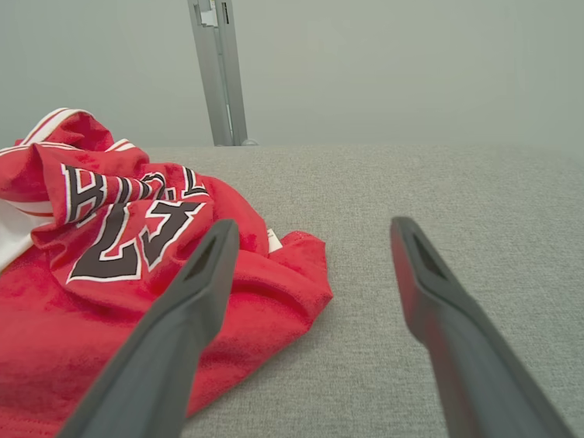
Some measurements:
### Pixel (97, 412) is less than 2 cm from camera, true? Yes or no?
no

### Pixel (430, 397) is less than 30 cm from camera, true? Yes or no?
yes

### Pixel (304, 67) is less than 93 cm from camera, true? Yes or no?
yes

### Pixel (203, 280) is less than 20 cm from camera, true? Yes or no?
yes

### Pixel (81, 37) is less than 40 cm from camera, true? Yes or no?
no

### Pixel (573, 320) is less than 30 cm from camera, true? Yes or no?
yes

